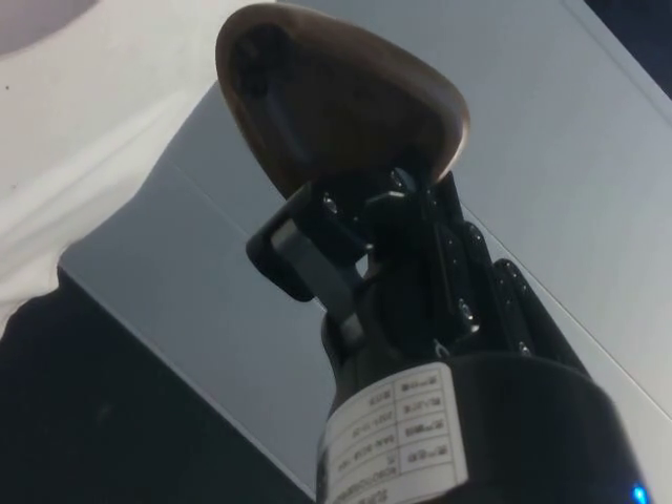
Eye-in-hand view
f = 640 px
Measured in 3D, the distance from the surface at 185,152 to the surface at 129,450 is 0.66 m.
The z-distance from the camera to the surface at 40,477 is 1.28 m.
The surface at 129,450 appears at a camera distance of 1.41 m.
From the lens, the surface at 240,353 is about 1.49 m away.
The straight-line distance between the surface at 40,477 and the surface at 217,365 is 0.43 m.
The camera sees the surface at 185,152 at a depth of 1.33 m.
